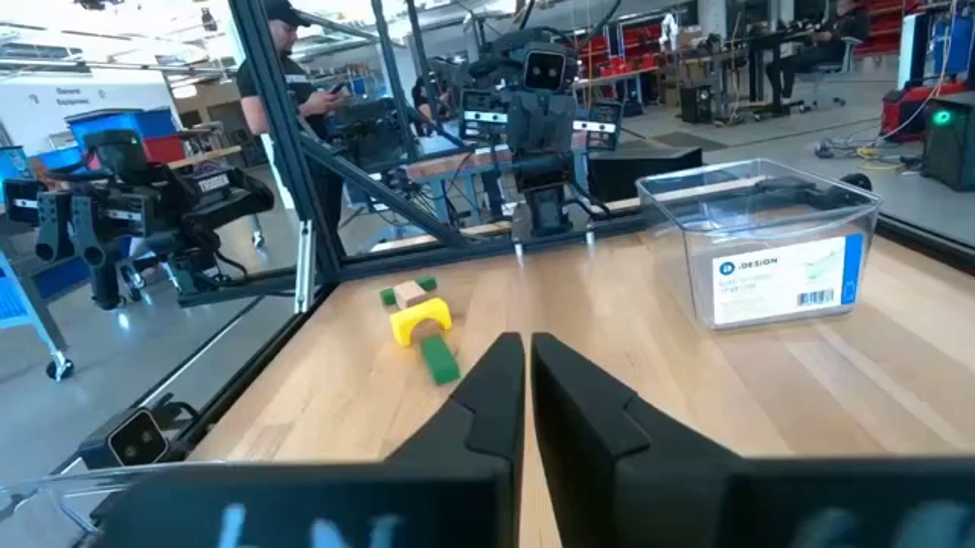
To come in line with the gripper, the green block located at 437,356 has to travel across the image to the right.
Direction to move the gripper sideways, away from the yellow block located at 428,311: right.
